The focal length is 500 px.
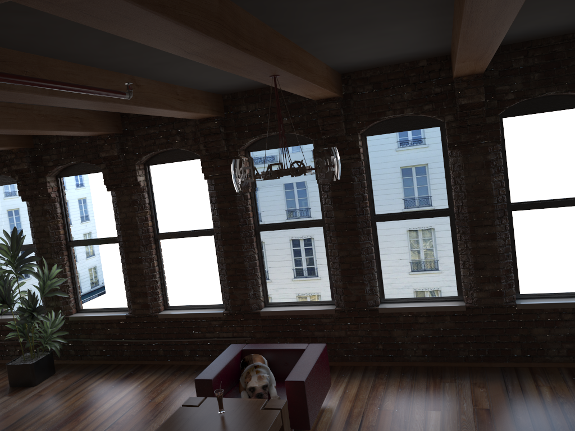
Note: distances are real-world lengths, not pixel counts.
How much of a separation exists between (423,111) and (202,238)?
3.20m

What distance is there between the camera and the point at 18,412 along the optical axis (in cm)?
575

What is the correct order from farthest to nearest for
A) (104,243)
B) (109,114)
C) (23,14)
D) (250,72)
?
(104,243) → (109,114) → (250,72) → (23,14)

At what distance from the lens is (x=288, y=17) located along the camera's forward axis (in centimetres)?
315

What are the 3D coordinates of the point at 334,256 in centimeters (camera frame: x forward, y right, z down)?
(588, 55, 75)

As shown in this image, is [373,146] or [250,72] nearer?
[250,72]

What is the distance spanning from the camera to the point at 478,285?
5399mm

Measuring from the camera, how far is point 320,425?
15.3 feet

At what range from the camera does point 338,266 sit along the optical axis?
19.2ft

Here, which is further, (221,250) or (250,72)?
(221,250)

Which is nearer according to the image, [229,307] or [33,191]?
[229,307]

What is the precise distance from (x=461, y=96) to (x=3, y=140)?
5652 millimetres

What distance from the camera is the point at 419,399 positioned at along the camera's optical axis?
4902mm

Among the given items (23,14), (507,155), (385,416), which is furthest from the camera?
(507,155)

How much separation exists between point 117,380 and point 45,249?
2.18 metres

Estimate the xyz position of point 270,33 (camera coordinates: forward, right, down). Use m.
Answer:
(3.30, -0.11, -1.05)

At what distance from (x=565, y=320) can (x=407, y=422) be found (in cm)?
205

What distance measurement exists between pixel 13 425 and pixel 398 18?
18.7 ft

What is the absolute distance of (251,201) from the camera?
626 centimetres

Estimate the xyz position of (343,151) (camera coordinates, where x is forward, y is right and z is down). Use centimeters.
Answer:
(565, 64, -47)

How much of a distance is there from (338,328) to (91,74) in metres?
3.90

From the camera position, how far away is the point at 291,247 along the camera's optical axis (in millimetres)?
6173

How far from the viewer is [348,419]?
185 inches
